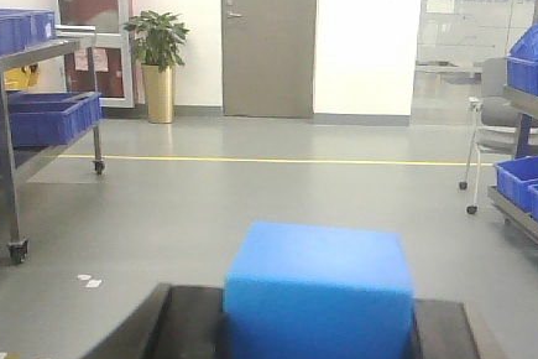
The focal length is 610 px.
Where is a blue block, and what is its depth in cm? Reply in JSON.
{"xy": [318, 297], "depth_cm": 10.0}
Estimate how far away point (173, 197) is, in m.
3.52
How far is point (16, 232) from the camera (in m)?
2.65
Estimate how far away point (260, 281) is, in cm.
10.0
